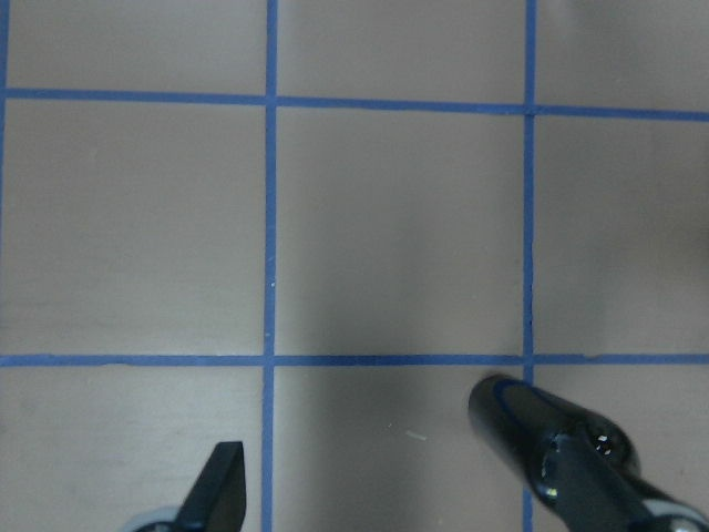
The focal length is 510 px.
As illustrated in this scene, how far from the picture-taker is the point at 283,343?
0.467 metres

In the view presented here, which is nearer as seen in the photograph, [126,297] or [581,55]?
[126,297]

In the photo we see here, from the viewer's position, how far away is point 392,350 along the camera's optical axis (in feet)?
1.555

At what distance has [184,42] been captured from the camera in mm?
470

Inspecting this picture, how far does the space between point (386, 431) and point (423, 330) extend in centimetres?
9.9

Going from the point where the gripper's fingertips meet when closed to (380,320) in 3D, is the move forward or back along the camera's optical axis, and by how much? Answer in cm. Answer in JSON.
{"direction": "forward", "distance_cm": 31.4}

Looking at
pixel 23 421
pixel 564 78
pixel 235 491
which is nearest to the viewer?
pixel 235 491

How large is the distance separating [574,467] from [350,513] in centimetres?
38.2

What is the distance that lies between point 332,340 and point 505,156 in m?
0.238

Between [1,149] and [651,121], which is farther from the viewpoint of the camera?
[651,121]

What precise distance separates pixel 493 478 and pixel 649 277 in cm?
24.3

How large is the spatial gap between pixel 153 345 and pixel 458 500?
1.026 feet

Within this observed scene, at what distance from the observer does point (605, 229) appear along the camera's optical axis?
49.2 cm

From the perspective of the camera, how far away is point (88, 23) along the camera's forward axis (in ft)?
1.526

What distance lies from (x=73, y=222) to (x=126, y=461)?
219 mm

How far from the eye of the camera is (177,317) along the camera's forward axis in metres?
0.462

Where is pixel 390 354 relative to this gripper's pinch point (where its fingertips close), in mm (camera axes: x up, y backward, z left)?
(-24, -313, -17)

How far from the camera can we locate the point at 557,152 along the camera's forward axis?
1.610 feet

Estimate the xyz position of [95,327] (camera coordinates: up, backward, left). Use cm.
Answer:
(-5.6, -45.6, 23.5)

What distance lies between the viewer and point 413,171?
48.0 cm

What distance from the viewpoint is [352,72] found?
480 mm

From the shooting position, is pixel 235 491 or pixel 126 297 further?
pixel 126 297

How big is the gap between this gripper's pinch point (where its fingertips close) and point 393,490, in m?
0.344

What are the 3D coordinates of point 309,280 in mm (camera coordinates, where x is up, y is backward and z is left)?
(-15, -471, 46)

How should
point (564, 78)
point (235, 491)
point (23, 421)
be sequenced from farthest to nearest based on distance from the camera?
1. point (564, 78)
2. point (23, 421)
3. point (235, 491)

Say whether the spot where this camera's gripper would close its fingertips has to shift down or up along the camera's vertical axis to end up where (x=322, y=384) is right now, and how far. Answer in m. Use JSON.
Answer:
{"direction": "down", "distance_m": 0.050}

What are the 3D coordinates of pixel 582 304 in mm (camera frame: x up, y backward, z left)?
(-37, -488, -212)
